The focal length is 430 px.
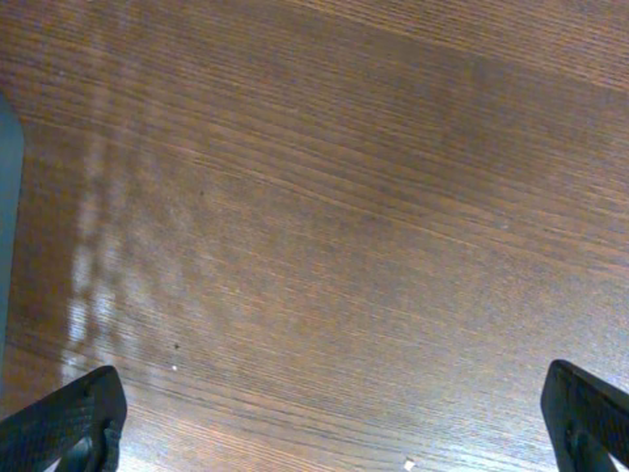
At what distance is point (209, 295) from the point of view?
284 mm

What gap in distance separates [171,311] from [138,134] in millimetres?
116

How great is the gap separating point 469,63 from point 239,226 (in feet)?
0.550

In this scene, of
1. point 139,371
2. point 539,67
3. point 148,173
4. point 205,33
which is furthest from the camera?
point 139,371

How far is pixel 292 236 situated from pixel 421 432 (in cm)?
15.6

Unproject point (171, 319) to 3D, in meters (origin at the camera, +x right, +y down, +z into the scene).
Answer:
(-0.096, 0.056, 0.291)

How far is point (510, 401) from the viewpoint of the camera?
26.8 centimetres

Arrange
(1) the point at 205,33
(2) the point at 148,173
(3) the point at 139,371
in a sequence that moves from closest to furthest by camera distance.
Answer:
(1) the point at 205,33
(2) the point at 148,173
(3) the point at 139,371

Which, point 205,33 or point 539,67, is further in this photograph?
point 205,33

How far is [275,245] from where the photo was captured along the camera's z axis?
27.2 centimetres

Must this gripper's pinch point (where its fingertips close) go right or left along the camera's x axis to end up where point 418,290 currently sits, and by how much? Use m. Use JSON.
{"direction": "right", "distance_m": 0.061}

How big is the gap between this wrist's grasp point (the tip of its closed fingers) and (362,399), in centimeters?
20.3

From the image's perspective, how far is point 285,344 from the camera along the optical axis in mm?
282

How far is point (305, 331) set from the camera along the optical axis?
10.97 inches

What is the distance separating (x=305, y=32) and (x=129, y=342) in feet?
0.766

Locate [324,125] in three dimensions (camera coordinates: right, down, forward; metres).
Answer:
(0.006, -0.066, 0.254)

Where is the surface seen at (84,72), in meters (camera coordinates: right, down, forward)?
(-0.142, -0.101, 0.270)

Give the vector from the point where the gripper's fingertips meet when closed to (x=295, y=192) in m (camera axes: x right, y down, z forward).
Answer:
(-0.015, -0.061, 0.169)

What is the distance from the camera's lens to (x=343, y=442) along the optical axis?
0.948ft

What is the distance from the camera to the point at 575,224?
243 mm

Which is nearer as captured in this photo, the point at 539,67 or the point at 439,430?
the point at 539,67

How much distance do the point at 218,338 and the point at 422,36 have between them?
0.746 feet

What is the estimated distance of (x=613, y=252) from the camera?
24.3 centimetres

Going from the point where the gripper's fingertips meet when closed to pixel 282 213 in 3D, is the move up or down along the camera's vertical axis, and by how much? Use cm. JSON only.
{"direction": "up", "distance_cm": 4.8}

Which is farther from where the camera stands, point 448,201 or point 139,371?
point 139,371

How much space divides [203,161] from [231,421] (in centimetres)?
17.8

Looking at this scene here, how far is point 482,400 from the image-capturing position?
0.886 ft
